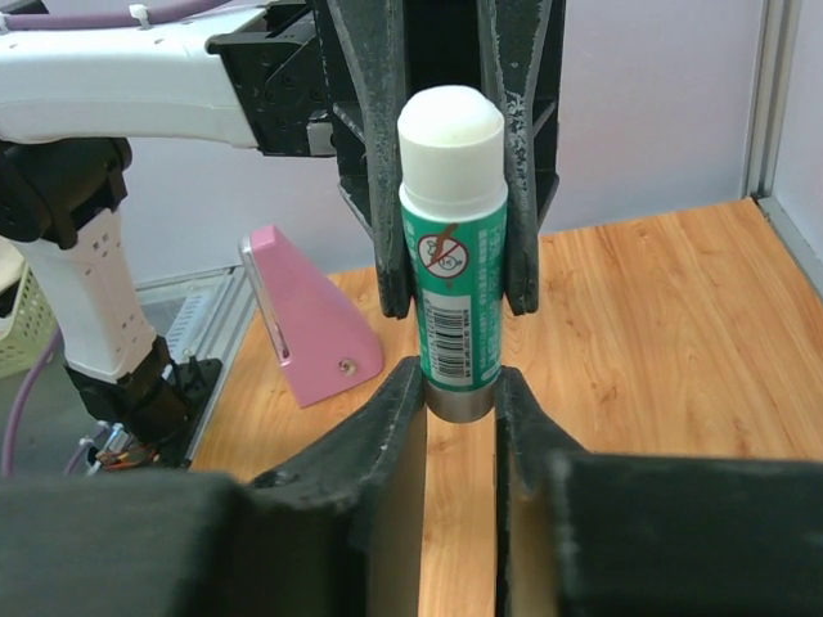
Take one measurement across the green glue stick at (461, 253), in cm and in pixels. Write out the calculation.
Actual span ≈ 1.6 cm
Opposite edges: (409, 255), (502, 253)
Span in pixels = √((502 − 409)² + (255 − 253)²) = 93 px
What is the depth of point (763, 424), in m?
0.50
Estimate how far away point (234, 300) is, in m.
0.82
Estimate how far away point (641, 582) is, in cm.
2.9
